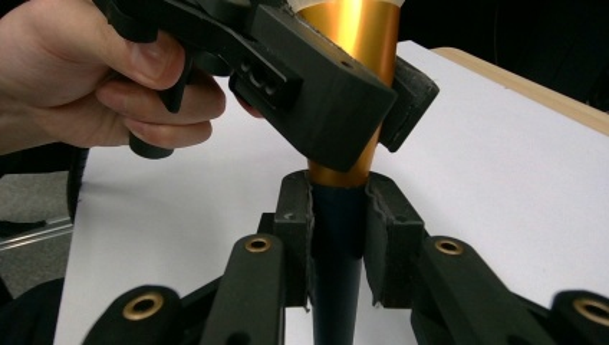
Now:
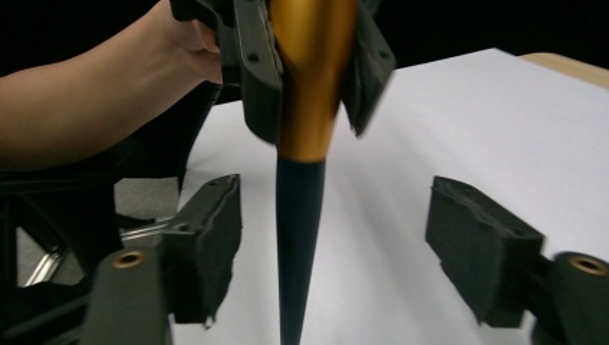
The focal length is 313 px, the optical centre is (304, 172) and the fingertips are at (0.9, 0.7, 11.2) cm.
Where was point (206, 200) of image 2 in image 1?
[115, 331]
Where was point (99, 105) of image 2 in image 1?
out of view
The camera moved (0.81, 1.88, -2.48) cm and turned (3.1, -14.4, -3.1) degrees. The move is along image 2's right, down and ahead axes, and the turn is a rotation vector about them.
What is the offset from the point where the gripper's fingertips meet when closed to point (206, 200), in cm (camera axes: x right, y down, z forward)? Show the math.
Match in image 1: (115, 331)
Lens distortion: small
Corrected for the turn = (115, 331) rotated by (-3.1, 14.4, 3.1) degrees = (199, 326)
Disparity in y = 326 - 200 = 126 px
Pixels from centre = 326 - 172 = 154 px
Depth = (focal length · move down - pixels from centre · move ahead) / disparity = (313 · 1.88 - 154 · (-2.48)) / 126 = (588.44 - (-381.92)) / 126 = 970.36 / 126 = 7.7 cm
Right of the camera = (x - centre x) · depth / focal length = (206 - 304) · 7.7 / 313 = -2.4 cm
Down from the camera = (y - centre y) · depth / focal length = (200 - 172) · 7.7 / 313 = 0.7 cm
From the fingertips = (right, down, depth) - fingertips = (-2.4, 0.7, 7.7) - (0.9, 0.7, 11.2) = (-3.3, 0.0, -3.5) cm
Would the fingertips close on that exact spot? maybe
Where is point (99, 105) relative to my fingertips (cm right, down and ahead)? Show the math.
Match in image 1: out of view, so can't triangulate
Depth by eye ≈ 26.7 cm
Right of the camera = (x - centre x) · depth / focal length = (99 - 304) · 26.7 / 313 = -17.5 cm
Down from the camera = (y - centre y) · depth / focal length = (105 - 172) · 26.7 / 313 = -5.7 cm
From the fingertips = (right, down, depth) - fingertips = (-17.5, -5.7, 26.7) - (0.9, 0.7, 11.2) = (-18.4, -6.4, 15.5) cm
Would the fingertips close on that exact spot? no
